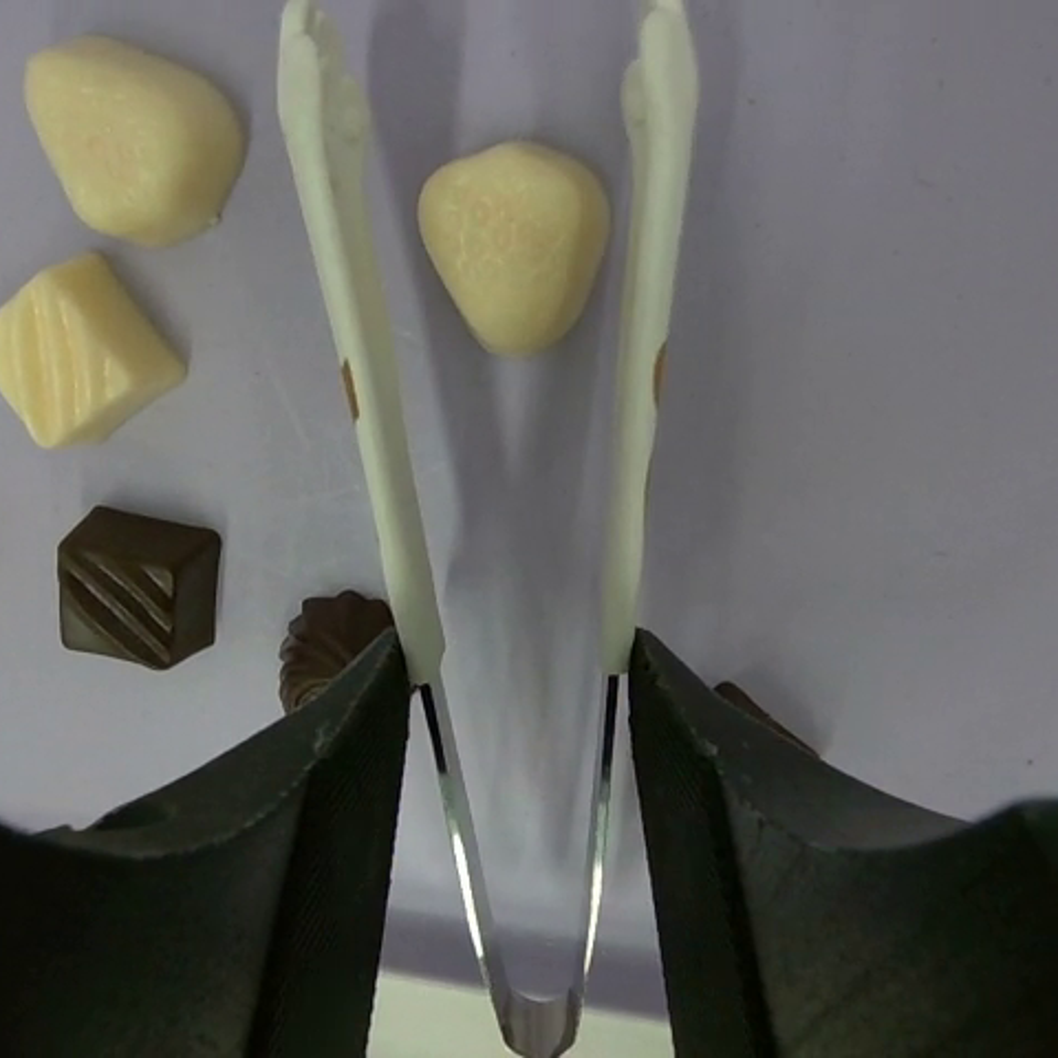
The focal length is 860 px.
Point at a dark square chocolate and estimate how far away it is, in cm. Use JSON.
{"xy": [137, 574], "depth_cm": 15.8}
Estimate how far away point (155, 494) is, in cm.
16.8
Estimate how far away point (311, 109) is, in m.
0.12
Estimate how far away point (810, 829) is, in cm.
6.8
